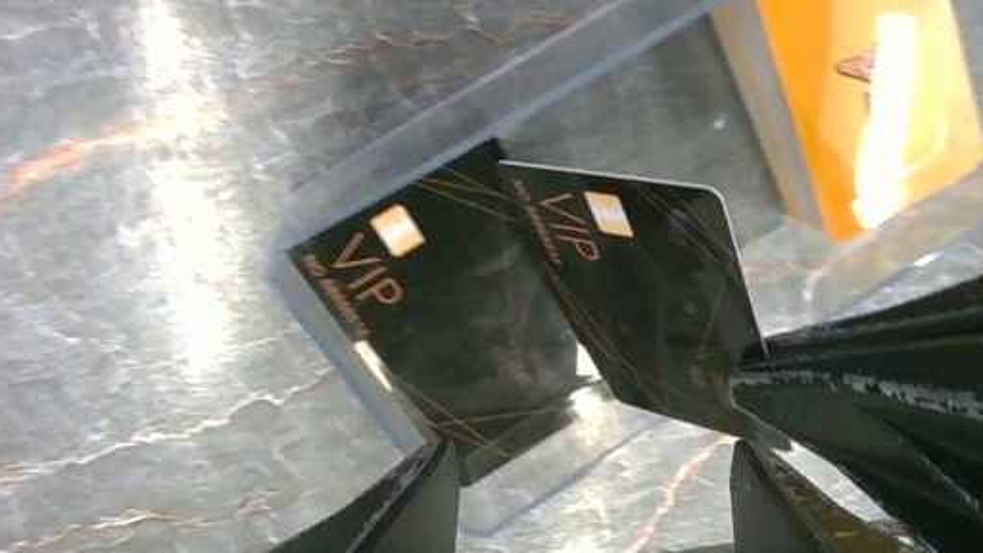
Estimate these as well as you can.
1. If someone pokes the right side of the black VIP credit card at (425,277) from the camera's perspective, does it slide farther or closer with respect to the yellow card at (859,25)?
farther
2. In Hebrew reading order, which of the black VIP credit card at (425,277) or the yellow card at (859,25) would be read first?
the yellow card
